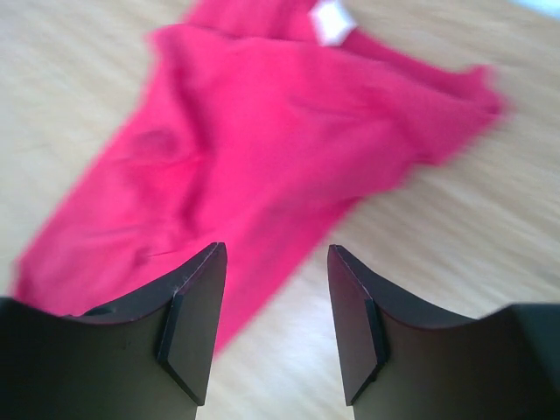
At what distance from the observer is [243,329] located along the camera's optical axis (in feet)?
0.835

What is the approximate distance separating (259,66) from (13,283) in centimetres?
33.9

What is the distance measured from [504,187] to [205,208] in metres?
0.201

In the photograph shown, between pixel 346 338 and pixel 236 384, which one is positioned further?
pixel 236 384

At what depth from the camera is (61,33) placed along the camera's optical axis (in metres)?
0.336

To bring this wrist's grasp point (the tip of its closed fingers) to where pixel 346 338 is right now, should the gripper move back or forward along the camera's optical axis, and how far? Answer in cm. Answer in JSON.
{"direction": "back", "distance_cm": 4.1}

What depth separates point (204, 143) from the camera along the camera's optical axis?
272mm

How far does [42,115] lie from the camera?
34.5 centimetres

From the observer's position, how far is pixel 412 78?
0.212 m

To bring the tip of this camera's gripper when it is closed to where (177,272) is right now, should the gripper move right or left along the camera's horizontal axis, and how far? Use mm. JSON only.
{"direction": "left", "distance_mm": 30}

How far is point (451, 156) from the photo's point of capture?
0.204m

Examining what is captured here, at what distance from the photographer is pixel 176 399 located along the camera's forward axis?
83 millimetres

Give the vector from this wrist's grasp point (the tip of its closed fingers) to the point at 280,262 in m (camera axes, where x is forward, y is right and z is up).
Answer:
(0.094, 0.002, -0.019)

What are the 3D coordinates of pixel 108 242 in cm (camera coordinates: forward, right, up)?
(30.5, -15.4, -3.0)

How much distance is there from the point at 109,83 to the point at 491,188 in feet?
1.043

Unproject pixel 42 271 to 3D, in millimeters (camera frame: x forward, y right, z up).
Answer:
(340, -240, -62)

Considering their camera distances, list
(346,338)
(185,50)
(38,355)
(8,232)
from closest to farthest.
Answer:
(38,355)
(346,338)
(185,50)
(8,232)

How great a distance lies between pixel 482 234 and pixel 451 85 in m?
0.091

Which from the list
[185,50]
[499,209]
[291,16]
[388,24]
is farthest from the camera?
[185,50]

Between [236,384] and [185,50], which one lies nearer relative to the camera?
[236,384]

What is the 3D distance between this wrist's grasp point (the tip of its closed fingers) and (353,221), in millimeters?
92

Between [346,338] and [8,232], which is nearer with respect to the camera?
[346,338]

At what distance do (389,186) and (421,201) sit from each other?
0.83 inches

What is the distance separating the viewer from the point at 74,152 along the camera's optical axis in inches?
12.82

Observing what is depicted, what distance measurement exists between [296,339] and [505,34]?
23.0 cm

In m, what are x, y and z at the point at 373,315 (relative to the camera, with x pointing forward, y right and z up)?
(0.078, 0.021, -0.024)

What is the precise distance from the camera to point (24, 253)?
351mm
